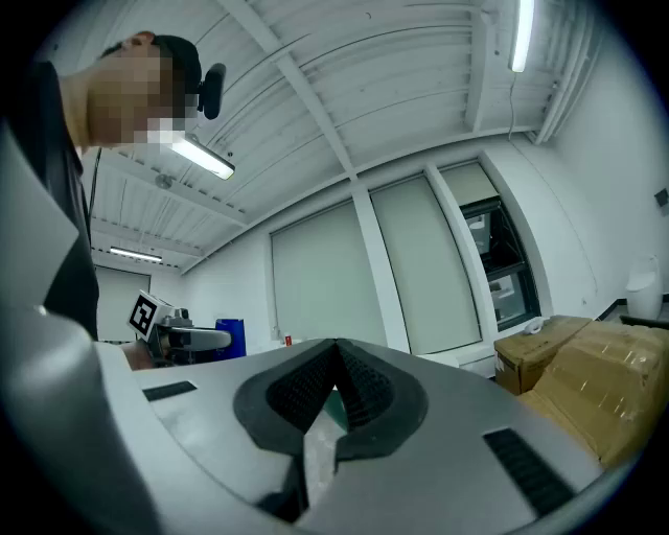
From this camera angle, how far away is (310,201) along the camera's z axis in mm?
2189

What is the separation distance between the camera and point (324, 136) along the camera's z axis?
147.3 centimetres

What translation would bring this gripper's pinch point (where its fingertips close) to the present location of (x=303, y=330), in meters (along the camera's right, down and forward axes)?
(-0.442, 0.867, 1.938)

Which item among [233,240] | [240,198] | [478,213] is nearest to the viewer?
[478,213]

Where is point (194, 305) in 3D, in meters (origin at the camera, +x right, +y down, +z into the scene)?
(-3.652, 1.085, 3.202)

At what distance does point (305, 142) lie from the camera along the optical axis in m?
1.50

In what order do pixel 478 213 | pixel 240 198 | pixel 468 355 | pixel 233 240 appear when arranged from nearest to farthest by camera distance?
pixel 468 355 → pixel 478 213 → pixel 240 198 → pixel 233 240

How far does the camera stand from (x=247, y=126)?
3.762 ft

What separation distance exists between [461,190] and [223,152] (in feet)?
9.41

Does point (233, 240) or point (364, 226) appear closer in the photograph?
point (364, 226)

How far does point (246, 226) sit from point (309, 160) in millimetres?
1529

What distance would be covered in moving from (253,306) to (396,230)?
2357mm

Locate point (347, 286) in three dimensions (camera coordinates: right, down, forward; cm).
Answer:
(13.8, 28.6, 193.1)

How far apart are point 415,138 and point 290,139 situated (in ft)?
4.89

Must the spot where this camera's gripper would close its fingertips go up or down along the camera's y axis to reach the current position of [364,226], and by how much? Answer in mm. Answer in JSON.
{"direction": "up", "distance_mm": 502}

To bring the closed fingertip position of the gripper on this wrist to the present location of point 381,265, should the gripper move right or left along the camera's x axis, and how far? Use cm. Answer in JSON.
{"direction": "right", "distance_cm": 49.2}

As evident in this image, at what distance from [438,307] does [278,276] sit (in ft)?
7.27

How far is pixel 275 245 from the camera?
100.43 inches

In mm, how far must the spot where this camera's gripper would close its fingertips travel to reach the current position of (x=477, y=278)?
1793

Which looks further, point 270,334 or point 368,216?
point 270,334

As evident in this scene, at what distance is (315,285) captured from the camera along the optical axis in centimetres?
210.8

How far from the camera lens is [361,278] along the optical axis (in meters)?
1.88

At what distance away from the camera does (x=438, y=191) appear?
1.60 meters

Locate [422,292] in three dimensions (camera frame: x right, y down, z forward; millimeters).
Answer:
(952, 313, 1600)

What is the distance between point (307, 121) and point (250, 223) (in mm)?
1776

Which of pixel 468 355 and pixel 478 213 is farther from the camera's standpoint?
pixel 478 213

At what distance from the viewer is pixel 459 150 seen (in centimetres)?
143.6
